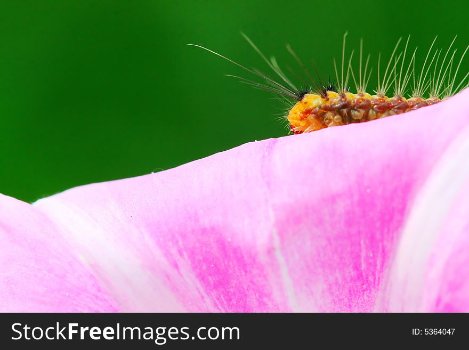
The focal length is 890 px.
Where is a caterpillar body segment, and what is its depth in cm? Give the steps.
Position in the image: (347, 109)
Edge pixels: (286, 117), (439, 99)
Size in the image = √((439 − 286)² + (117 − 99)²) = 154 px
Actual size ≈ 1.8 cm
Distance from the camera = focal length × actual size ÷ size in the image = 890 × 1.8 ÷ 154 = 10.4 cm
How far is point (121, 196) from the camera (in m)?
0.08
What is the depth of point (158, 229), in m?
0.08
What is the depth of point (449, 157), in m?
0.07
